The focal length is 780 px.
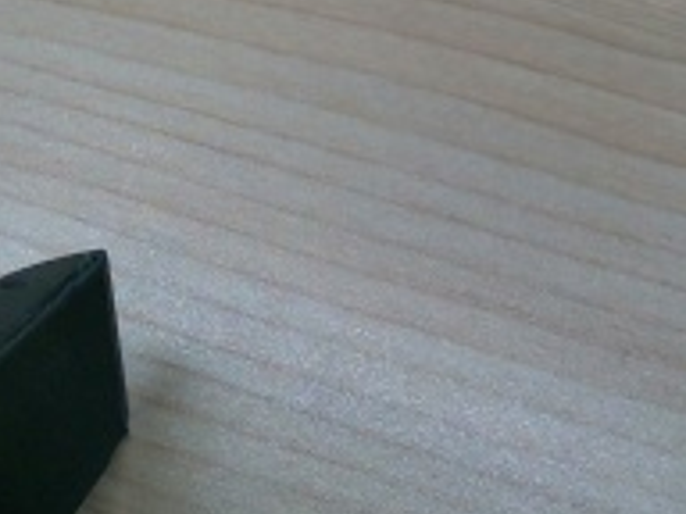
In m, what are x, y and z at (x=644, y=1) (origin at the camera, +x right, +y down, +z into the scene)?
(0.049, -0.042, 0.121)

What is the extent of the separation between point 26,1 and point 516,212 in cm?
8.8

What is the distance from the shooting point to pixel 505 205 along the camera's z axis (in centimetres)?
10.8

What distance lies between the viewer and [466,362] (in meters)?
0.100

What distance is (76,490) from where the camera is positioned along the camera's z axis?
0.257 ft

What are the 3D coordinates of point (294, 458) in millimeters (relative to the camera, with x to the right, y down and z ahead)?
(-6, 25, 98)

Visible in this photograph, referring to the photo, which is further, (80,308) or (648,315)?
(648,315)

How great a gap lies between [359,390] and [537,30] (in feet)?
0.210

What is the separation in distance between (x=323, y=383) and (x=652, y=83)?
0.067m

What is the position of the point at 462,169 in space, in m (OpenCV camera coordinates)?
(0.018, -0.013, 0.112)

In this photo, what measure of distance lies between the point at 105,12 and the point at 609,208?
8.6 cm

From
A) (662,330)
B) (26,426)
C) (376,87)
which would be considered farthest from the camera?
(376,87)

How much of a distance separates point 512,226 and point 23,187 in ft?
0.232

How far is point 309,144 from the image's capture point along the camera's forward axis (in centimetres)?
11.6

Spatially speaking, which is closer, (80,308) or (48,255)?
(80,308)

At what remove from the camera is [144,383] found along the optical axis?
104mm

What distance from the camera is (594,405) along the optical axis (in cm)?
9.6

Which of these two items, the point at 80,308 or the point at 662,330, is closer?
the point at 80,308

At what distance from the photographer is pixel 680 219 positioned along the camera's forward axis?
104 millimetres

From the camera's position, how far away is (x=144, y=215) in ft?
0.373

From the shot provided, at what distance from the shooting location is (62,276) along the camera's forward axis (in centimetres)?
7.8

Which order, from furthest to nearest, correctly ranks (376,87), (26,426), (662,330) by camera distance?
(376,87) → (662,330) → (26,426)

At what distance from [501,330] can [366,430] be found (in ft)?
0.071
